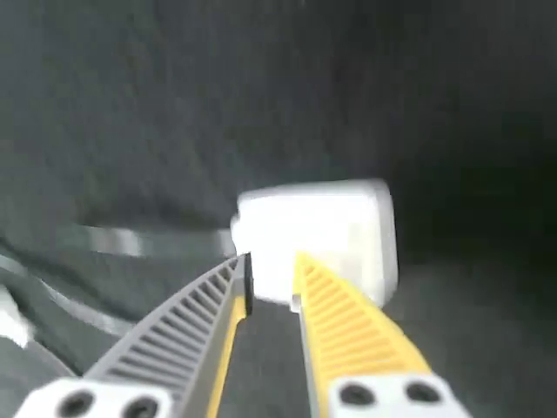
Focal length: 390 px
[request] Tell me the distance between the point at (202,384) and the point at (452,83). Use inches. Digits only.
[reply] 4.2
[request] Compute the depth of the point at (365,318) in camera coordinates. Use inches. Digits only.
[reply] 3.8
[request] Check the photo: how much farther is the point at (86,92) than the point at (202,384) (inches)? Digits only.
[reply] 4.4
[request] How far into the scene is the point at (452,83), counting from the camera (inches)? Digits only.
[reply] 4.7
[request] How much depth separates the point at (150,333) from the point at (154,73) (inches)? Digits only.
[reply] 3.2
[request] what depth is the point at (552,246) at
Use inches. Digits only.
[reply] 4.5
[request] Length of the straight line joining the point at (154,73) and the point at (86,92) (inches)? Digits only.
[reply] 1.8
